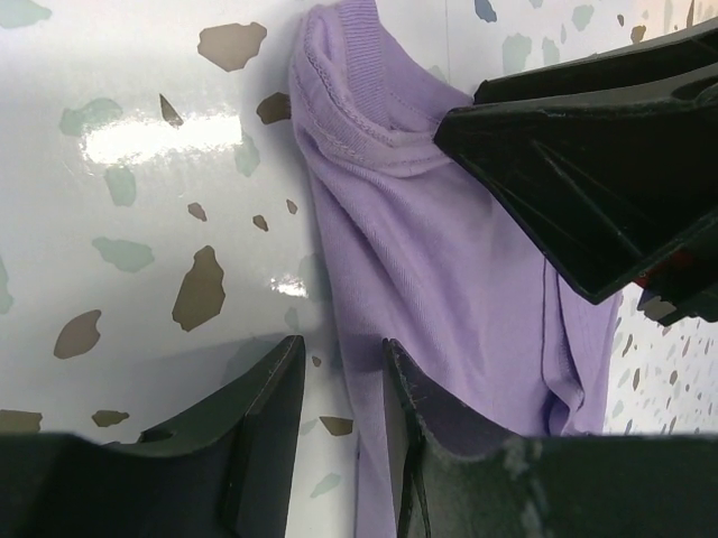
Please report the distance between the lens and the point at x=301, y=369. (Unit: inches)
5.3

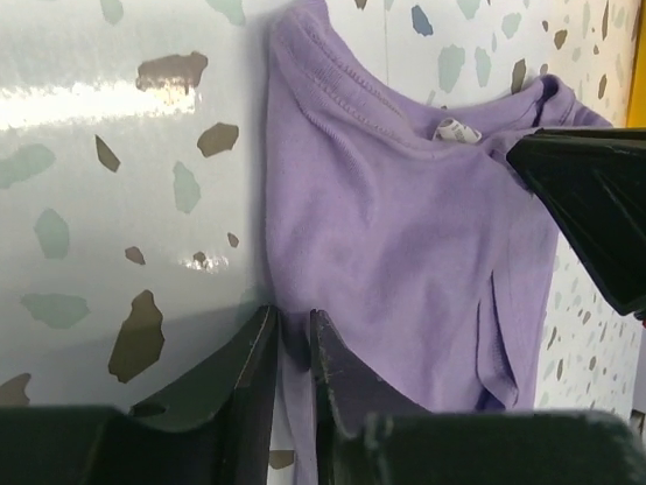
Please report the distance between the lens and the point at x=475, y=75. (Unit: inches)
8.5

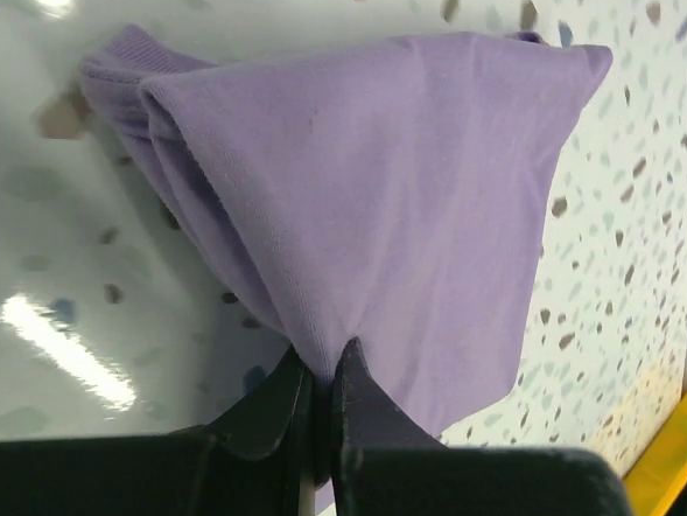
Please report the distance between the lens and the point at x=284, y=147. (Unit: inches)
6.1

